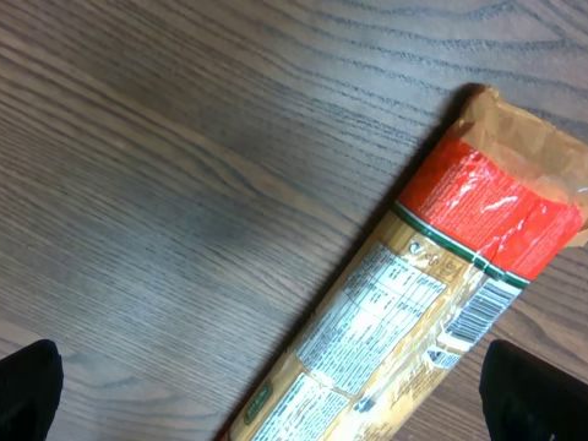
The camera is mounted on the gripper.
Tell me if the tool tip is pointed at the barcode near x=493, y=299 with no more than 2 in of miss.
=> no
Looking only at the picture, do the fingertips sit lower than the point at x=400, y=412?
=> no
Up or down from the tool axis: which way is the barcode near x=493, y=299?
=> down
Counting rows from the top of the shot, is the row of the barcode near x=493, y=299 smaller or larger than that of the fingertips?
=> smaller
